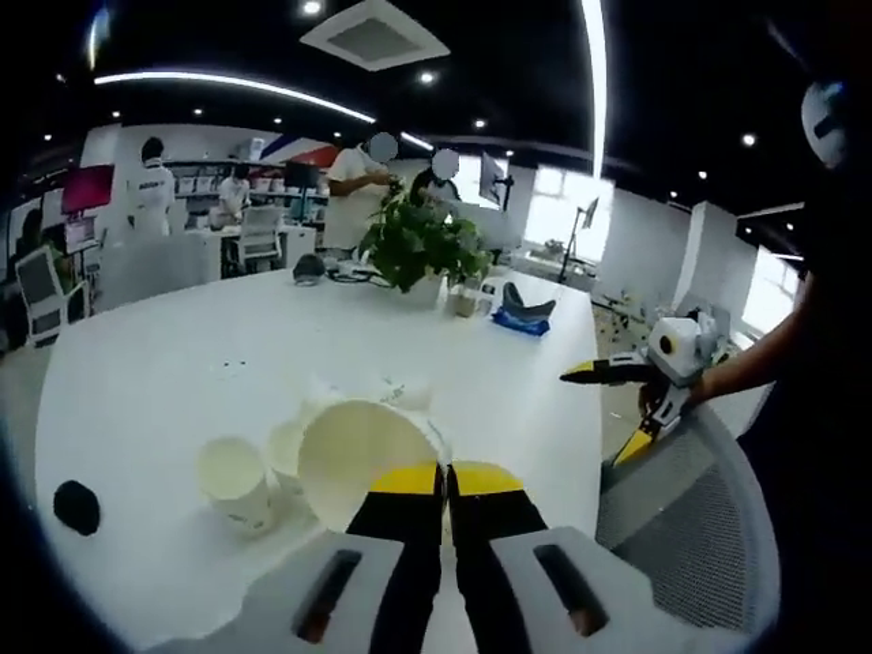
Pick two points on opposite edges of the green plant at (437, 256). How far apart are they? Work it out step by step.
Actual size ≈ 33.7 cm
Edge pixels: (371, 226), (475, 274)
Size in pixels = √((475 - 371)² + (274 - 226)²) = 115 px
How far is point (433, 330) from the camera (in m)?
0.74
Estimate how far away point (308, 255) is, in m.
0.95
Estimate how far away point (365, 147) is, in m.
1.45
